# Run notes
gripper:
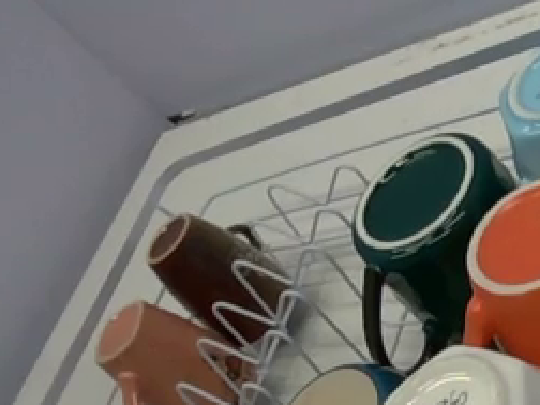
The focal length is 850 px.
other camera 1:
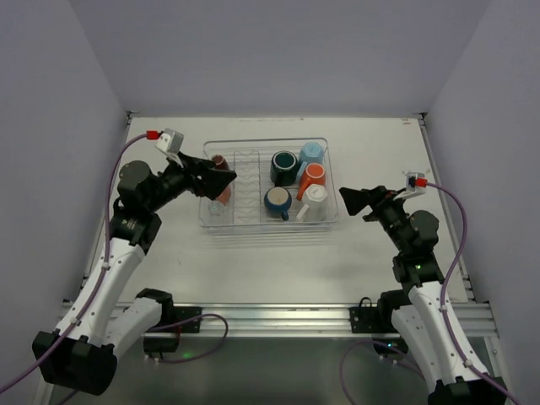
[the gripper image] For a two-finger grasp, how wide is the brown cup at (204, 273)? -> 0.092m
